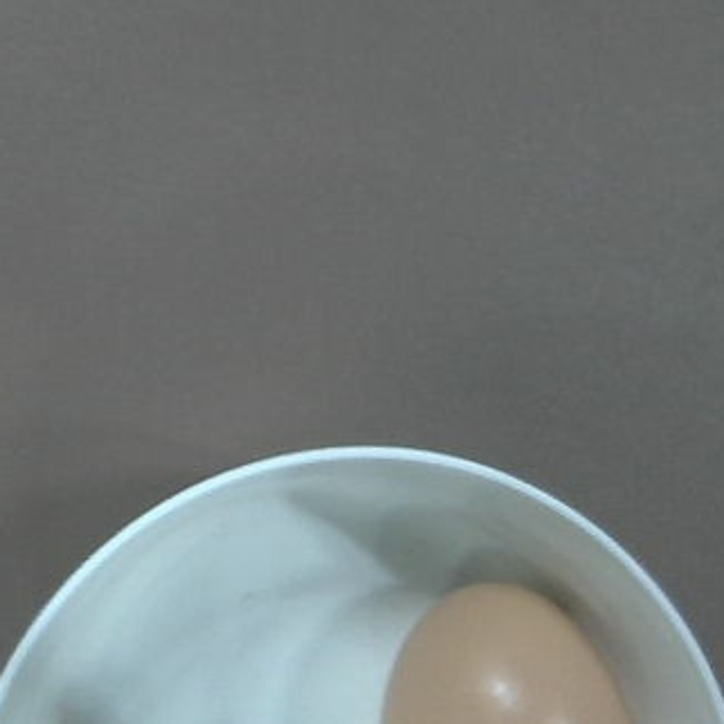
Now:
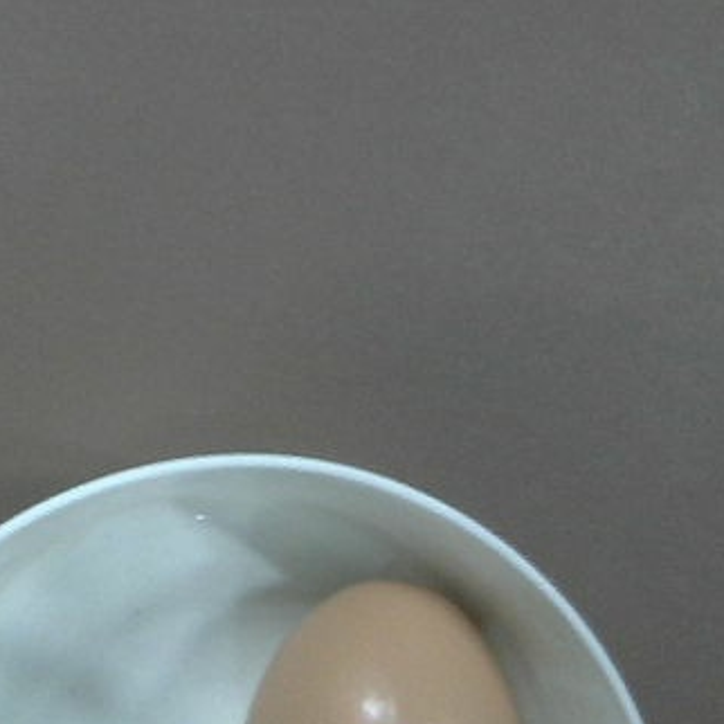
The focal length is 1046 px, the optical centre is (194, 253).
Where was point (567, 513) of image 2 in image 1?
[640, 514]
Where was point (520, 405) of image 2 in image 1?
[596, 414]
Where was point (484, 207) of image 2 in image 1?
[563, 233]
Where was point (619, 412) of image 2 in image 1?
[686, 422]
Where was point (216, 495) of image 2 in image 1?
[330, 490]
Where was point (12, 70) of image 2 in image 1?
[137, 105]
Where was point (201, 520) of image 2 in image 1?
[310, 515]
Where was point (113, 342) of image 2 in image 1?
[227, 353]
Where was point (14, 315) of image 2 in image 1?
[138, 327]
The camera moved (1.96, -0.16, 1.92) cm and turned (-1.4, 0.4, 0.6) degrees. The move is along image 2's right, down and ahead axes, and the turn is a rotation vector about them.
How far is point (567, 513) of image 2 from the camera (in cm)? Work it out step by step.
In image 1: (640, 514)
Lens distortion: small
Without the rotation = (640, 514) rotated by (1.4, -0.4, -0.6) degrees = (631, 482)
Disparity in x = 631 − 567 = 64 px
Pixels from centre = 631 − 194 = 437 px
Depth = (focal length × move right − pixels from centre × move ahead) / disparity = (1046 × 1.96 − 437 × 1.92) / 64 = (2050.16 − 839.04) / 64 = 1211.12 / 64 = 18.9 cm
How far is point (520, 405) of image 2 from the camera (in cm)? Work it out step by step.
In image 1: (596, 414)
Lens distortion: small
Without the rotation = (596, 414) rotated by (1.4, -0.4, -0.6) degrees = (588, 383)
Disparity in x = 588 − 520 = 68 px
Pixels from centre = 588 − 194 = 394 px
Depth = (focal length × move right − pixels from centre × move ahead) / disparity = (1046 × 1.96 − 394 × 1.92) / 68 = (2050.16 − 756.48) / 68 = 1293.68 / 68 = 19.0 cm
